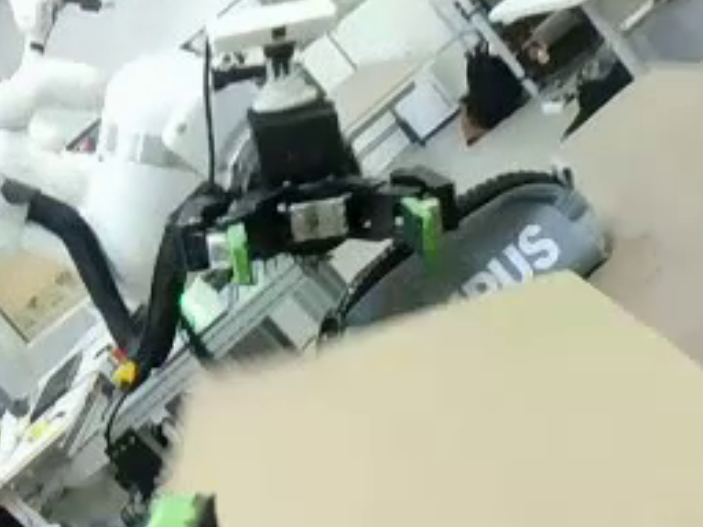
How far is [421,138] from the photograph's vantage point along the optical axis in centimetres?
557.9

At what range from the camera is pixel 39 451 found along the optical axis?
218.4cm

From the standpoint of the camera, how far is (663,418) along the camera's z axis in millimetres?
305

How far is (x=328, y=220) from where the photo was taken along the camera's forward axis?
21.68 inches

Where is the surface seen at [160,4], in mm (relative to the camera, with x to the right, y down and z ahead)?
(-1196, -1587, 5909)

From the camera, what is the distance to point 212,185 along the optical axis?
62.7 centimetres

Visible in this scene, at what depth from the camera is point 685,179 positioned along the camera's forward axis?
66.5 cm

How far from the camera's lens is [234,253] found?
498 mm

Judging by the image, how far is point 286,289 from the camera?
94.57 inches

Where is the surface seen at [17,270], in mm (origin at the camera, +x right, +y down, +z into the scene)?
(-1102, 29, 3149)

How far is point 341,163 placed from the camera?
58.1 centimetres

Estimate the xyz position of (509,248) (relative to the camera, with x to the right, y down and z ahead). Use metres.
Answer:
(0.108, -0.010, 0.676)
